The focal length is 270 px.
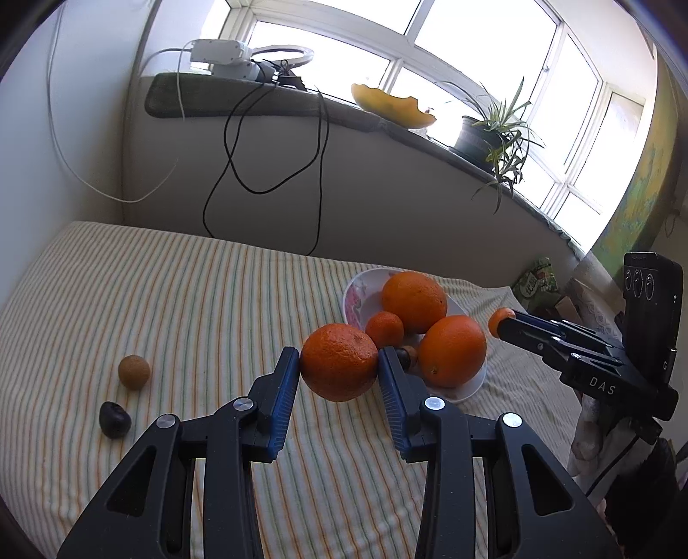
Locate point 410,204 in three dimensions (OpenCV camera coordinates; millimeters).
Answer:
(151, -173, 527)

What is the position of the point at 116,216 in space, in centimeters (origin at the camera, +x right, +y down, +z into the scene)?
(-43.4, -13.6, 36.9)

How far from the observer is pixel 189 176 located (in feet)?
1.27

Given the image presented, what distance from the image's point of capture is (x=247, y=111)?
1.101 ft

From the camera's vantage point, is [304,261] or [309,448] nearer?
[309,448]

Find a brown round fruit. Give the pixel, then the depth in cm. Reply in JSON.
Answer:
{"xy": [134, 372], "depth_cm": 13.6}

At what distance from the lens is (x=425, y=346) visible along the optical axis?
22.2 centimetres

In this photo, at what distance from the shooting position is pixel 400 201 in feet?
1.71

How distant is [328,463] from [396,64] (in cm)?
134.4

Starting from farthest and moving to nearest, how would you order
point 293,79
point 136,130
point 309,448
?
point 293,79 > point 136,130 > point 309,448

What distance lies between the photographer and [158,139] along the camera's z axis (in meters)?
0.32

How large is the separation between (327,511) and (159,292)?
231 millimetres

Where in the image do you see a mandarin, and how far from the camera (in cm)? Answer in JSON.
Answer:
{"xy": [340, 362], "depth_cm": 10.8}

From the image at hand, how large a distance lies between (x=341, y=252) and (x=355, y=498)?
0.49 metres

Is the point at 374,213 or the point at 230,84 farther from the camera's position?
the point at 374,213

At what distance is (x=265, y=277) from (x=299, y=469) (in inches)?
7.65

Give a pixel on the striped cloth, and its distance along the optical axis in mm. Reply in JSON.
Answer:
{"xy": [172, 301], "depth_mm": 210}

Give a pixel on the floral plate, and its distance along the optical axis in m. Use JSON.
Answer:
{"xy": [355, 297], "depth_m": 0.266}

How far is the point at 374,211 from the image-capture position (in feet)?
1.72

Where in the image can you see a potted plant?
[486,138]

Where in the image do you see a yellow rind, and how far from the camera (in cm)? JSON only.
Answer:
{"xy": [391, 105], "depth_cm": 38.8}

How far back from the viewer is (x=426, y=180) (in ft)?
1.62

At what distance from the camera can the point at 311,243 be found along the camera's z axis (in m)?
0.55
